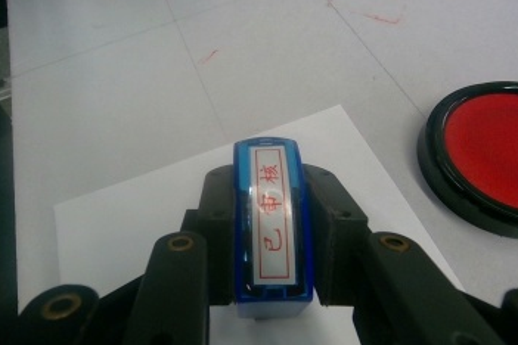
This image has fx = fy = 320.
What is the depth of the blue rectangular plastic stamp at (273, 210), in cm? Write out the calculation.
Real size: about 5.2 cm
Endpoints: (273, 137), (273, 316)
Size in pixels = 316 - 137 = 179 px
Depth = focal length * real size / size in pixels = 320 * 5.2 / 179 = 9.3 cm
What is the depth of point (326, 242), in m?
0.076
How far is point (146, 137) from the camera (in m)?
0.165
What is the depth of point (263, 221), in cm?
8.6
